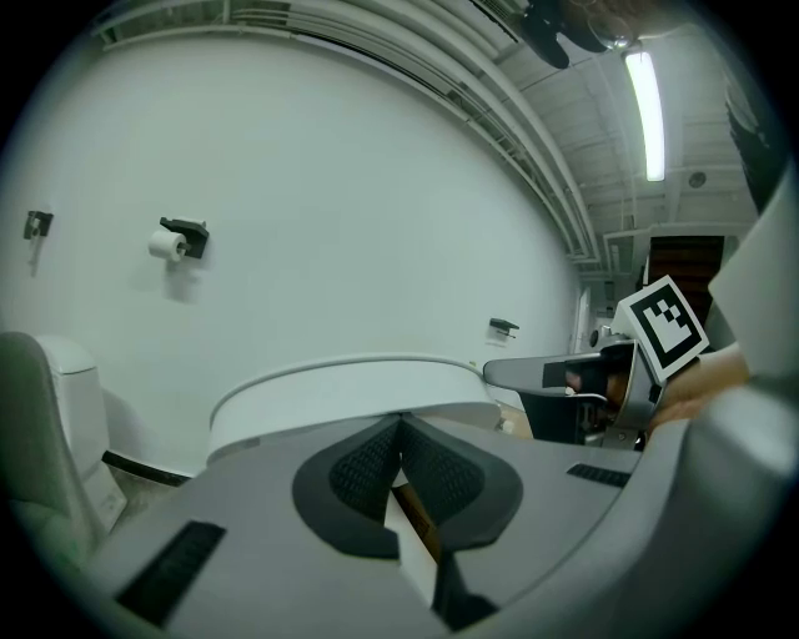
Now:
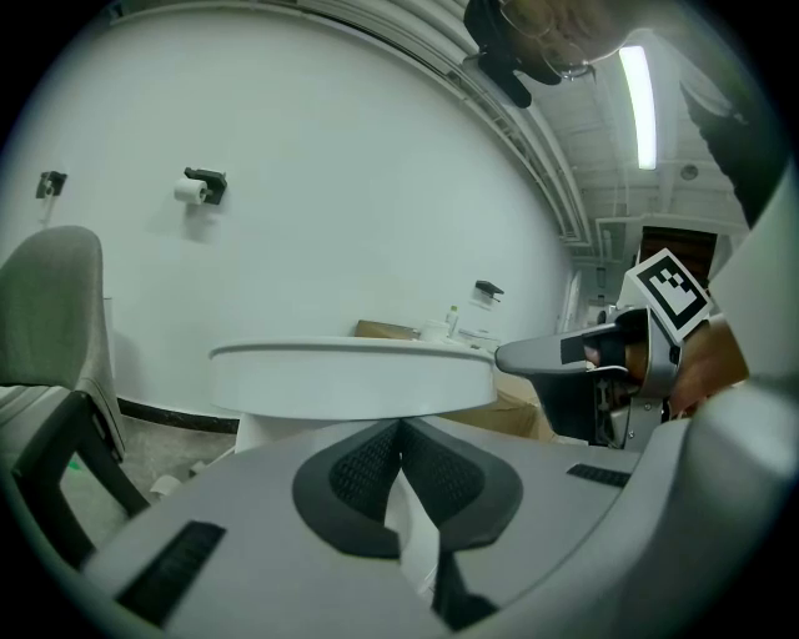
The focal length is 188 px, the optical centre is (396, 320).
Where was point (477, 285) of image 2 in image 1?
[492, 323]
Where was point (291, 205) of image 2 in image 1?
[281, 254]
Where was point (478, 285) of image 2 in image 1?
[493, 323]
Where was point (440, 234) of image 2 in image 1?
[450, 271]
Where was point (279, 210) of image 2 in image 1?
[267, 260]
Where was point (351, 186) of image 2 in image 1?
[350, 227]
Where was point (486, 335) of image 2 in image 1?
hidden
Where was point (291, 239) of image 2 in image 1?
[283, 294]
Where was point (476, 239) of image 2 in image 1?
[487, 271]
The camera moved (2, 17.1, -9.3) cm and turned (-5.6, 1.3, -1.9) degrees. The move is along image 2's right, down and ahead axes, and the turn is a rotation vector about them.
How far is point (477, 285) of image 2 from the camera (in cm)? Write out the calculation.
Match in image 1: (492, 323)
Lens distortion: small
Without the rotation = (492, 323) rotated by (5.6, -1.3, 1.9) degrees = (487, 308)
Disparity in y = 308 − 285 = 23 px
Pixels from centre = 308 − 320 = -12 px
Depth = (focal length × move down − pixels from centre × move ahead) / disparity = (188 × 17.1 − (-12) × (-9.3)) / 23 = (3214.8 − 111.6) / 23 = 3103.2 / 23 = 134.9 cm
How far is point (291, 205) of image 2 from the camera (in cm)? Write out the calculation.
Match in image 1: (281, 254)
Lens distortion: too large to triangulate
Depth ≈ 65.6 cm
